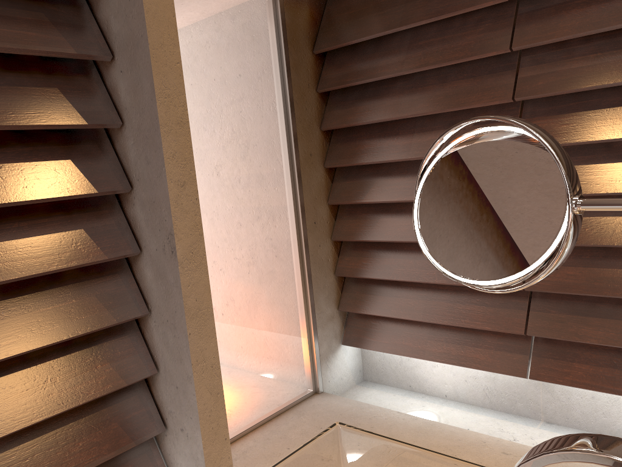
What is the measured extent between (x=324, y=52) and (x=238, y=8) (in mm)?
557

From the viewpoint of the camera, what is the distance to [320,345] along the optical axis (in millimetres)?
2760

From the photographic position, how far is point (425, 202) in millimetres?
607

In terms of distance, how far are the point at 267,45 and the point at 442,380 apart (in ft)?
6.04

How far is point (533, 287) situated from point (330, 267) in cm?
103

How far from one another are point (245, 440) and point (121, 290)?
108cm

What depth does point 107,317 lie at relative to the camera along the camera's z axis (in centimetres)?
155

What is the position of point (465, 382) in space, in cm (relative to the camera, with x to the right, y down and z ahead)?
(75, 73, 263)

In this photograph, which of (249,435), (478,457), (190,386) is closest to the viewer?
(190,386)

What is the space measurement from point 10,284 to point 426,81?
1.83 metres

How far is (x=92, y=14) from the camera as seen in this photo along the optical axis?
159 cm

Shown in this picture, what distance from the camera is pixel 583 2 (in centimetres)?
194

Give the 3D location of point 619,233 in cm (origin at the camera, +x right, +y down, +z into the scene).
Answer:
(111, 0, 194)

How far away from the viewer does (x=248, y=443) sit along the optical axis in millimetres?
2334

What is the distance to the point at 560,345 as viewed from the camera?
7.22ft

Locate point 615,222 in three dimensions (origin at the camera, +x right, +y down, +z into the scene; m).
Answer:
(1.11, -0.04, 1.97)

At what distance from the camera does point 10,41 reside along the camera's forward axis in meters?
1.35

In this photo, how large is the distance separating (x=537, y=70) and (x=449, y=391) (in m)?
1.56

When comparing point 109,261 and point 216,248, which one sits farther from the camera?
point 216,248

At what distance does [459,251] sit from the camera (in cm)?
57

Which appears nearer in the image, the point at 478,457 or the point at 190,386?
the point at 190,386

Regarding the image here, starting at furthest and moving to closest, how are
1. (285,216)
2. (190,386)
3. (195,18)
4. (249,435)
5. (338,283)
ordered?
(338,283), (285,216), (249,435), (195,18), (190,386)

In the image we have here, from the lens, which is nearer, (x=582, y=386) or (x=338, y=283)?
(x=582, y=386)
